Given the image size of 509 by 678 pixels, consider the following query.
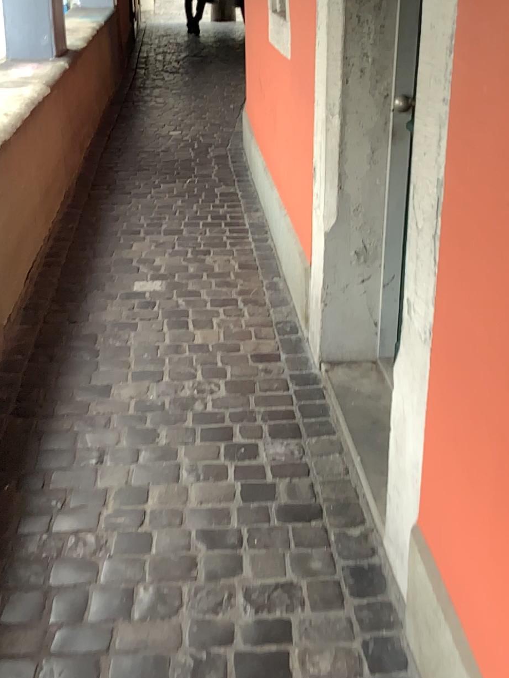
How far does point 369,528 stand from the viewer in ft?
6.93

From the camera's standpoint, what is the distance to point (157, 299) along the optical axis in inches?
131

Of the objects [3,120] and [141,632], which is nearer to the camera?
[141,632]

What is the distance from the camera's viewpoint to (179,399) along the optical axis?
2673 mm

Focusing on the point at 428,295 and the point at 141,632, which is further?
the point at 141,632

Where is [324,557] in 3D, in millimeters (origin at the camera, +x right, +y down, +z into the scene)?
(159, 494, 2037)

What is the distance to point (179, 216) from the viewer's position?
4.24m

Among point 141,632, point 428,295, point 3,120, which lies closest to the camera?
point 428,295

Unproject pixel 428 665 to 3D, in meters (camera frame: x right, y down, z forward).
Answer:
(0.32, 0.59, 1.64)

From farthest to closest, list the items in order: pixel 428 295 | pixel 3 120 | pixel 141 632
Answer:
1. pixel 3 120
2. pixel 141 632
3. pixel 428 295

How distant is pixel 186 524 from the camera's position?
2.15 m

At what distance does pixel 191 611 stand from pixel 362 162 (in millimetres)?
1322

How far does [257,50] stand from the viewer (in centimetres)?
380

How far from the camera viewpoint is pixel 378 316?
269 cm

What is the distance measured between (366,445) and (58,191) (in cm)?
236

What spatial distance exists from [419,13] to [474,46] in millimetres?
1057

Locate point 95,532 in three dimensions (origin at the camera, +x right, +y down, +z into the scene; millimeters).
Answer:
(-373, 453, 2117)

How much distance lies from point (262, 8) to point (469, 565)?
2.85 m

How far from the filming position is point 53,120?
418 centimetres

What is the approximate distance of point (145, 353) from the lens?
2.94m

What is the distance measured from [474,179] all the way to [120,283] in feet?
7.72

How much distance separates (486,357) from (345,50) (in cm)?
139
